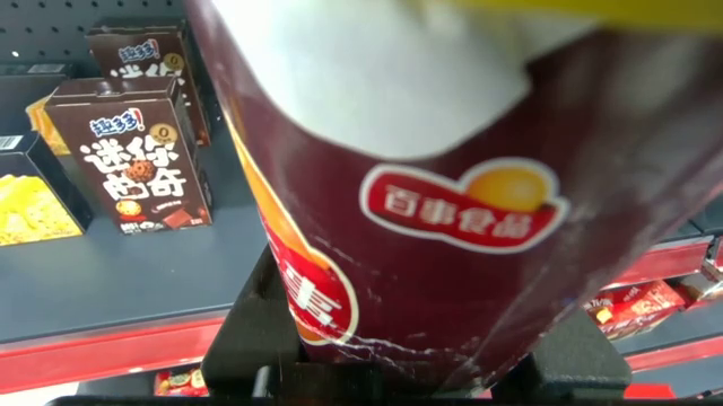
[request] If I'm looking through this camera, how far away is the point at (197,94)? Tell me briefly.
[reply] The distance from the camera to the point at (197,94) is 43.5 centimeters.
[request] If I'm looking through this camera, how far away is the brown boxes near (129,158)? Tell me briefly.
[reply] The distance from the camera to the brown boxes near (129,158) is 31.5 centimeters.
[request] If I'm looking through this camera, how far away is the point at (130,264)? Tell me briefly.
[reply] The distance from the camera to the point at (130,264) is 35.4 centimeters.
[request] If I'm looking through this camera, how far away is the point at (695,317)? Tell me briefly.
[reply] The distance from the camera to the point at (695,317) is 80.6 centimeters.
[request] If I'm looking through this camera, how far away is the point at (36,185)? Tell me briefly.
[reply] The distance from the camera to the point at (36,185) is 32.3 centimeters.
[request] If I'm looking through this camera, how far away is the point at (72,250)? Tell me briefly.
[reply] The distance from the camera to the point at (72,250) is 36.0 centimeters.
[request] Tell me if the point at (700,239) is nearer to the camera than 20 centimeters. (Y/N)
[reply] N
